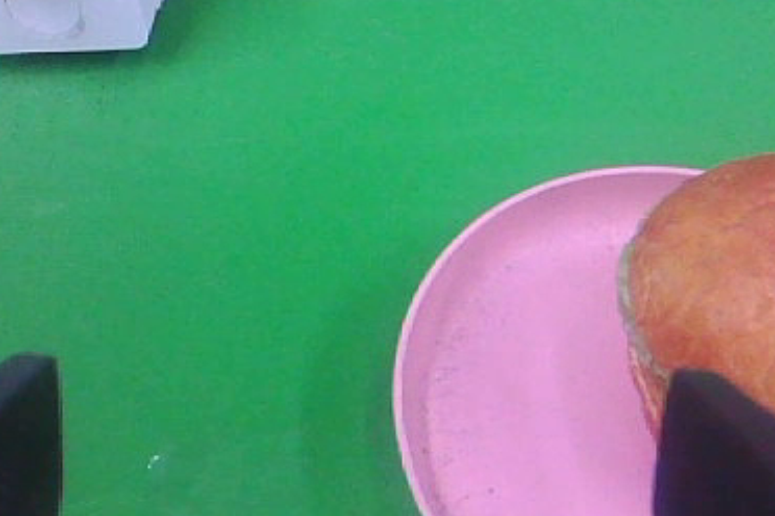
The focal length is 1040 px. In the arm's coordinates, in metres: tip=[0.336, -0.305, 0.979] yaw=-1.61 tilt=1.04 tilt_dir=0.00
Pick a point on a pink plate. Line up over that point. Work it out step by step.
Pink plate: at (528, 450)
Going straight down, the gripper lands: below the picture
Offset right in the picture ≈ 0.046 m
Offset up in the picture ≈ 0.099 m
Picture right, in the arm's axes = (cos(yaw), sin(yaw)) = (cos(-1.61), sin(-1.61)) = (-0.039, -0.999)
Picture up, in the arm's axes = (-sin(yaw), cos(yaw)) = (0.999, -0.039)
Move = offset right × picture right + offset up × picture up = 0.046 × (-0.039, -0.999) + 0.099 × (0.999, -0.039) = (0.097, -0.050) m
New position = tip + move = (0.336, -0.305) + (0.097, -0.050) = (0.433, -0.355) m
Distance to move = √(0.097² + (-0.050)²) = 0.109 m
Lined up already (within 0.02 m)? 0.109 ≥ 0.02, so no
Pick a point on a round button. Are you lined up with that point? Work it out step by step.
Round button: at (42, 5)
Going straight down, the gripper lands: below the picture
Offset right in the picture ≈ -0.164 m
Offset up in the picture ≈ 0.325 m
Picture right, in the arm's axes = (cos(yaw), sin(yaw)) = (cos(-1.61), sin(-1.61)) = (-0.039, -0.999)
Picture up, in the arm's axes = (-sin(yaw), cos(yaw)) = (0.999, -0.039)
Move = offset right × picture right + offset up × picture up = -0.164 × (-0.039, -0.999) + 0.325 × (0.999, -0.039) = (0.331, 0.151) m
New position = tip + move = (0.336, -0.305) + (0.331, 0.151) = (0.667, -0.154) m
Distance to move = √(0.331² + 0.151²) = 0.364 m
Lined up (within 0.02 m)? 0.364 ≥ 0.02, so no
